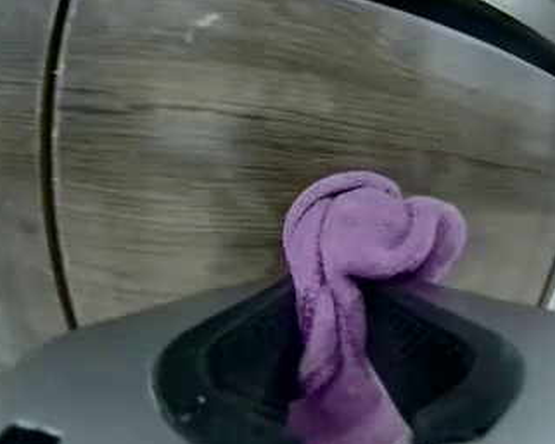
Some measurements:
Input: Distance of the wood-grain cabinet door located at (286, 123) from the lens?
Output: It's about 110 millimetres away.
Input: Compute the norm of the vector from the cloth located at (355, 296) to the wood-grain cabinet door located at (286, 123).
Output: Approximately 76 millimetres.
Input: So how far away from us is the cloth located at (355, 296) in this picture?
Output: About 92 millimetres.
